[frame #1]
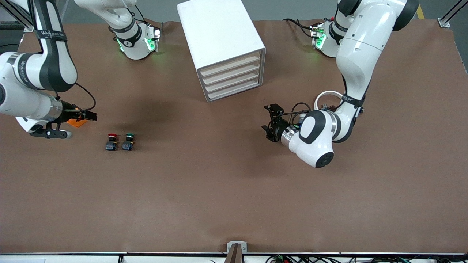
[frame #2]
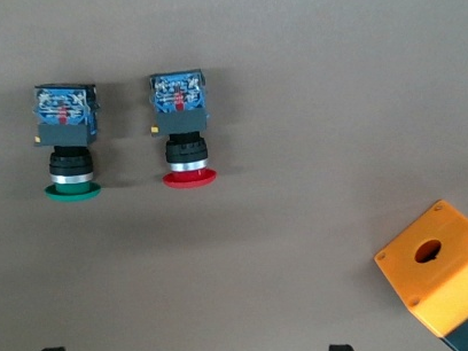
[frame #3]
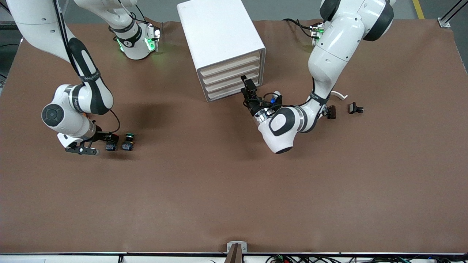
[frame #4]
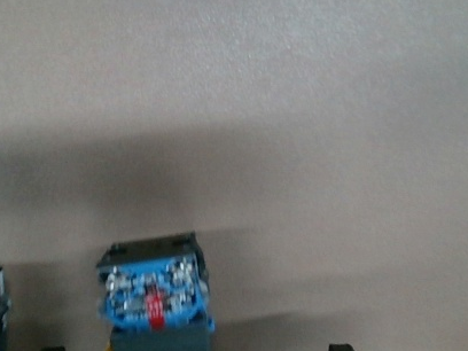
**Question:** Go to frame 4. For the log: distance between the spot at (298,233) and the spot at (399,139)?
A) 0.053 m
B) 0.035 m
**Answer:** A

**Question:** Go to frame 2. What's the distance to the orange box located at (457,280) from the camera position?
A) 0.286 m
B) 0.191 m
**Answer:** A

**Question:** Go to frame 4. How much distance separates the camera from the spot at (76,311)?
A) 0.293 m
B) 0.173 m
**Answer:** B

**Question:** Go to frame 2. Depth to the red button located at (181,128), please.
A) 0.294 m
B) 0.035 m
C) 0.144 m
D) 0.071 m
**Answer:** A

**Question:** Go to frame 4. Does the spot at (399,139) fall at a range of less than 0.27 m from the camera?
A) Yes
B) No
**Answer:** A

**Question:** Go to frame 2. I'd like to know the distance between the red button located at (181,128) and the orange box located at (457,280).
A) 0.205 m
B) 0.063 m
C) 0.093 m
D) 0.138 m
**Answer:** A

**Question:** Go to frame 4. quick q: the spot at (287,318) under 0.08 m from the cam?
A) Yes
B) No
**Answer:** B

